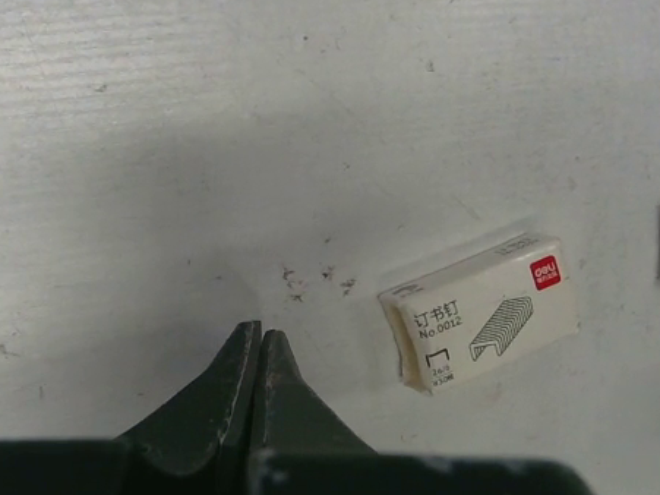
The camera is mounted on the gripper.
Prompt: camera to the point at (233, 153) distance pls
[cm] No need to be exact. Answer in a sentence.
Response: By my estimate, the point at (233, 153) is 15 cm from the camera.

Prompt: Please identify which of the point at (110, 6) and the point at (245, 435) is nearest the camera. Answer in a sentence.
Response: Between the point at (245, 435) and the point at (110, 6), the nearer to the camera turns out to be the point at (245, 435).

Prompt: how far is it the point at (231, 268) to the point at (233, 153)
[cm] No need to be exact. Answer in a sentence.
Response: The real-world distance between the point at (231, 268) and the point at (233, 153) is approximately 3 cm.

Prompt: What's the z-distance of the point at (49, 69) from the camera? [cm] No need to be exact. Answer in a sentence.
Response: From the lens, the point at (49, 69) is about 13 cm away.

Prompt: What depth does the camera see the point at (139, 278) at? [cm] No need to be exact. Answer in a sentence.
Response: The point at (139, 278) sits 15 cm from the camera.

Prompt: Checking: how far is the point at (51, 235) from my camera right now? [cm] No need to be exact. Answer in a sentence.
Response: From where the picture was taken, the point at (51, 235) is about 14 cm away.

